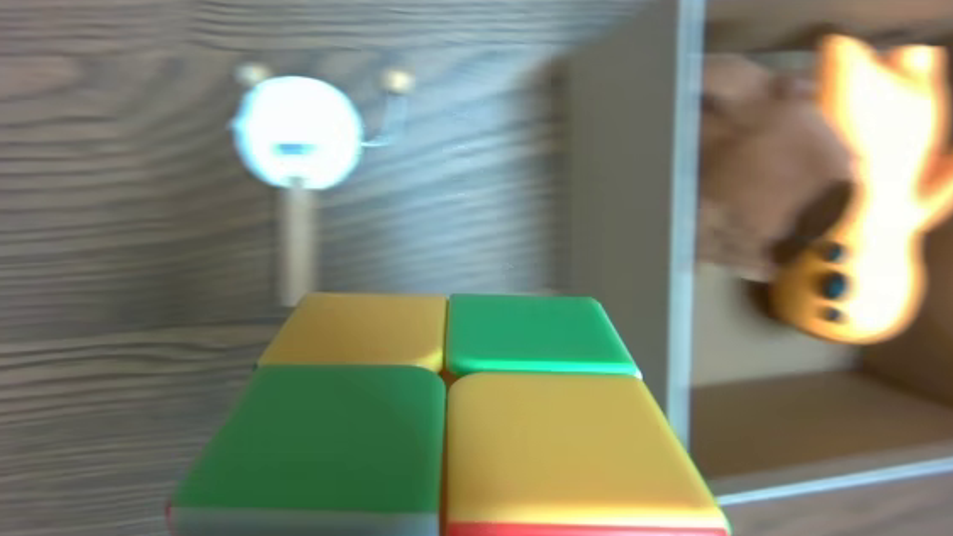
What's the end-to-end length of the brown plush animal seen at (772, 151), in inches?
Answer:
2.8 inches
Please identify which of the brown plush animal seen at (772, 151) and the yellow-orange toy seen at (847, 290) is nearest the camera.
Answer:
the brown plush animal
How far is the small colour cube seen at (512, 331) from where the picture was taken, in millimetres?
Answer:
77 millimetres
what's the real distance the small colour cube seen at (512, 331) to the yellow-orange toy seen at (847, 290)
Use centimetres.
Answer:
24.7 centimetres
